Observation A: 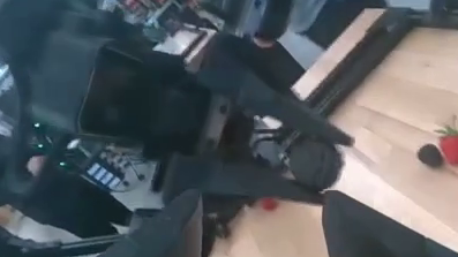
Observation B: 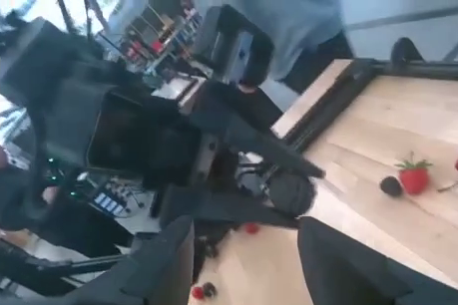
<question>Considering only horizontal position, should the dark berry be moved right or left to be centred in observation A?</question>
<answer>left</answer>
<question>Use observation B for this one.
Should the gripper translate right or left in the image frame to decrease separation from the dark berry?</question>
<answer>right</answer>
